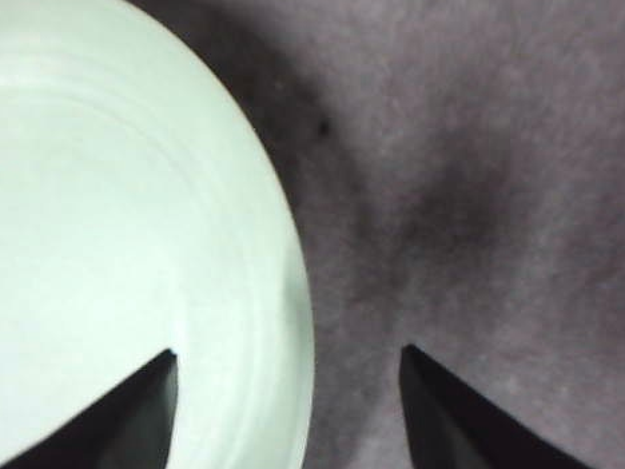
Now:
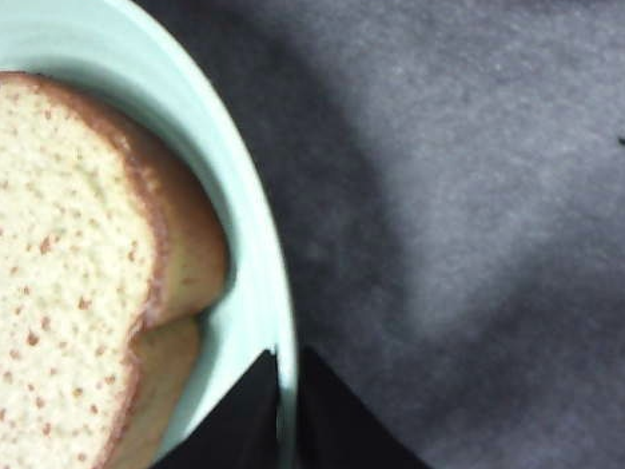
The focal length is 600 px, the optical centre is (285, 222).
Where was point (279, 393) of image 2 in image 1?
on the gripper
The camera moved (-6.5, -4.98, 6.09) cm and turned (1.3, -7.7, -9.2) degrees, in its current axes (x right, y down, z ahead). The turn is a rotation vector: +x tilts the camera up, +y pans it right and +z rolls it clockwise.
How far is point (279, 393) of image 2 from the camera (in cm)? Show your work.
Same point in image 1: it moves with the camera, so can't triangulate
Estimated depth ≈ 10.5 cm
